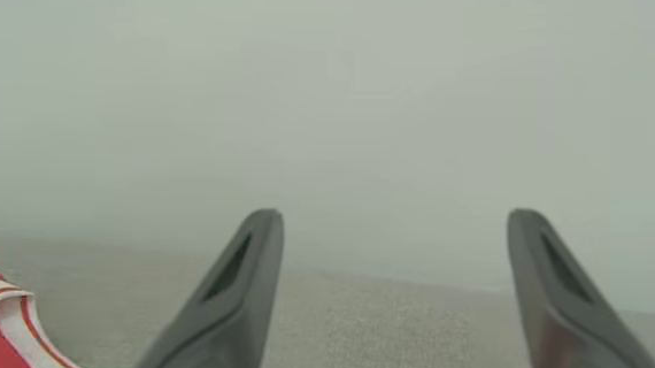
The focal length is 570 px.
(1) Please tell me the depth of the spot at <67, 197> as seen from the camera.
Solution: approximately 723 mm
(2) If I drew a straight line from the spot at <67, 197> to the spot at <191, 17>, how long would it be?
Solution: approximately 290 mm
(3) Work out how far the spot at <624, 105> is from the spot at <384, 10>.
Solution: approximately 245 mm
(4) What's the camera depth reading for the spot at <191, 17>?
Solution: approximately 593 mm
(5) Check: the spot at <390, 45> nearer than 200 mm to camera?
Solution: no
